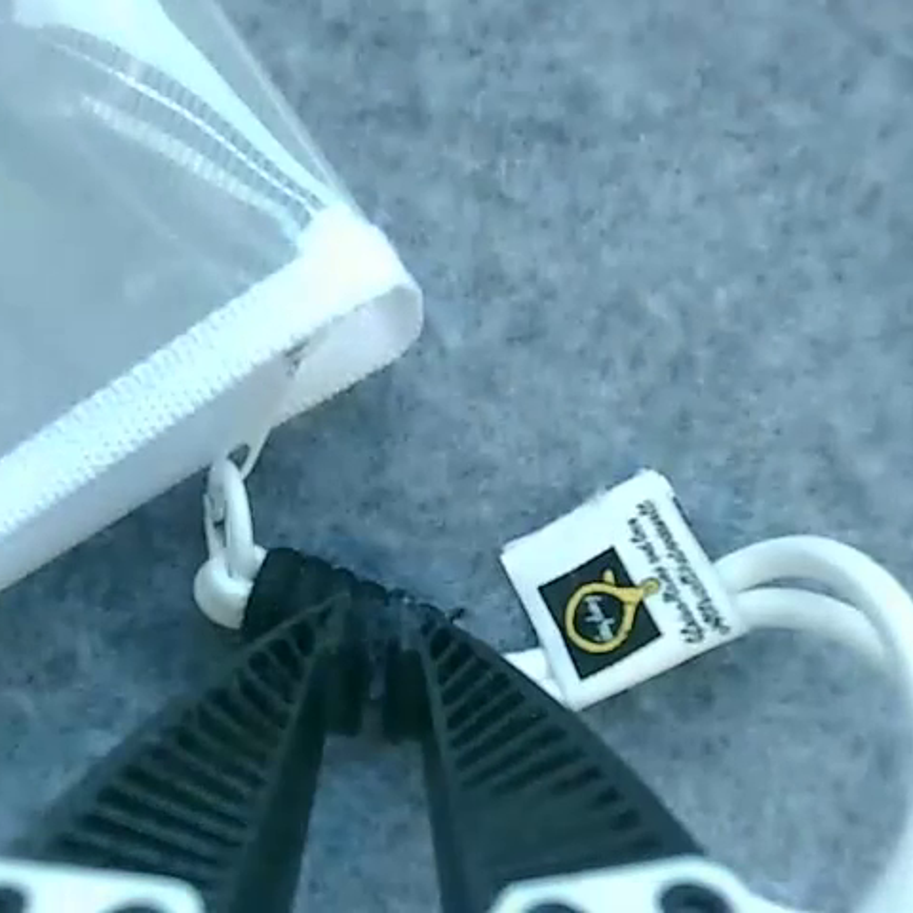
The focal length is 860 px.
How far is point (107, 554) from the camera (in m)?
0.145
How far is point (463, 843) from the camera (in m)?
0.083
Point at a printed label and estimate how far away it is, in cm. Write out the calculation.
Location: (624, 600)
Edges: (537, 633), (701, 548)
Apparent size = √((701 − 537)² + (633 − 548)²) = 185 px
Physical size ≈ 2.8 cm
Depth = focal length × physical size ÷ apparent size = 860 × 2.8 ÷ 185 = 13.0 cm
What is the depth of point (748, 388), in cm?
13.8
